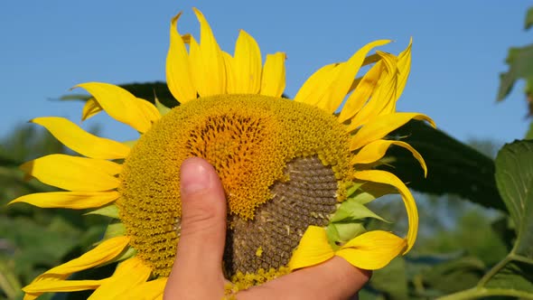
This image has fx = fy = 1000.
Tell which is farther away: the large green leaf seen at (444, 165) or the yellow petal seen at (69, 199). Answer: The large green leaf
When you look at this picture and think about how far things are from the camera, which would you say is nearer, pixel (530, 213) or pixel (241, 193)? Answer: Pixel (241, 193)
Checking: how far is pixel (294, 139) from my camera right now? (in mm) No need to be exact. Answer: ~441 millimetres
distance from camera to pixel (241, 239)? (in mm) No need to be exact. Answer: ~432 millimetres
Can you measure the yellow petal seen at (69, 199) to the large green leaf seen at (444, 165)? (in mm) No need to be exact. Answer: ~210 millimetres
